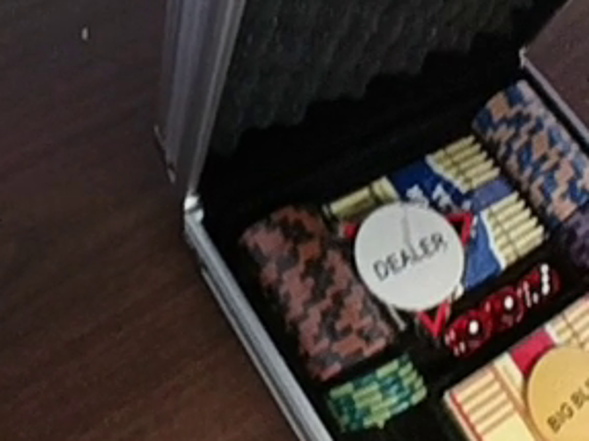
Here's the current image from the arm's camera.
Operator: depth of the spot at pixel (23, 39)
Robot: 0.35 m
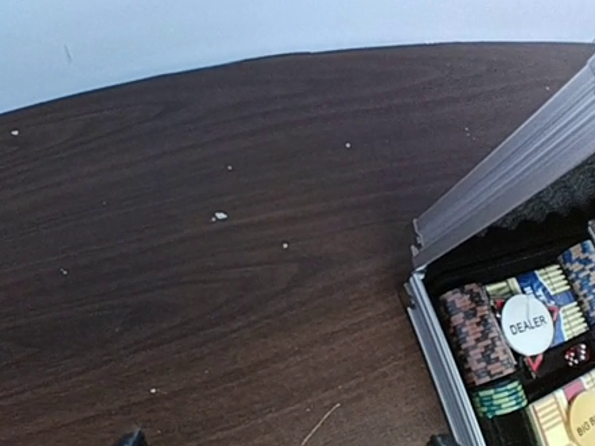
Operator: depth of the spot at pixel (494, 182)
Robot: 0.22 m
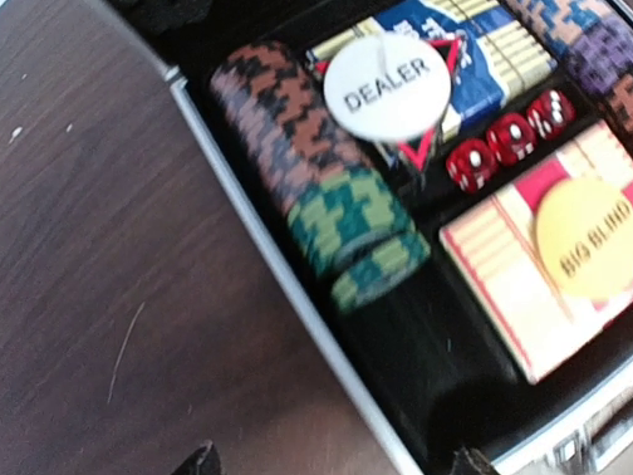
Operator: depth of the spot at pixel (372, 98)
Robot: 0.15 m
